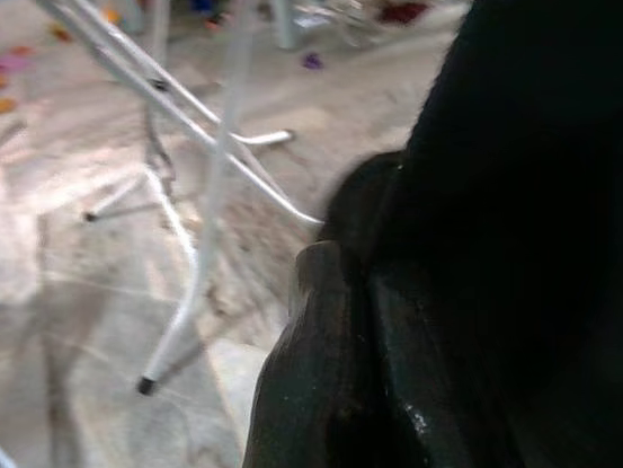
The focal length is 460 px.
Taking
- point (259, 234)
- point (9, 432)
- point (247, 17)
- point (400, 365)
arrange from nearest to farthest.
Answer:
point (400, 365), point (247, 17), point (9, 432), point (259, 234)

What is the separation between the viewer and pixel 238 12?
61.5 cm

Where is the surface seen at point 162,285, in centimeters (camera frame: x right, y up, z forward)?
(-32.6, -11.5, 102.4)

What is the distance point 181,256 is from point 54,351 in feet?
1.04

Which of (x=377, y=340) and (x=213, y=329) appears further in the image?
(x=213, y=329)

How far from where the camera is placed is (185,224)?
1.16 meters

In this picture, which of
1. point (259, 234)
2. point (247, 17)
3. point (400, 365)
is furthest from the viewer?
point (259, 234)

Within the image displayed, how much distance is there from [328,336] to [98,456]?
91.2 centimetres

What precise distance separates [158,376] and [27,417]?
0.25m

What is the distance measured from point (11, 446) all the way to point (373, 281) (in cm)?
100.9

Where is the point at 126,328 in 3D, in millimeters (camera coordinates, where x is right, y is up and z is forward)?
(-381, -197, 961)

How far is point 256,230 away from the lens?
3.638 feet

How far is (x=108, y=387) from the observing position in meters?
0.88

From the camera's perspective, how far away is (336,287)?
0.07 meters

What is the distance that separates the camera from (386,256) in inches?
3.17

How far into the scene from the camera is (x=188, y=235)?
3.713 feet

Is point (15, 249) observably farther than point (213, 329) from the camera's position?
Yes

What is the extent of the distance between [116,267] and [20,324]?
0.22m

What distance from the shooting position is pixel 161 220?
45.87 inches

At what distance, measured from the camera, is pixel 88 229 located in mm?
1181

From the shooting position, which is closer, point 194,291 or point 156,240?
point 194,291

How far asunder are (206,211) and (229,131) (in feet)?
0.47

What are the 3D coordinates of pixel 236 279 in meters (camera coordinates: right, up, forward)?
(-0.164, -0.100, 1.019)
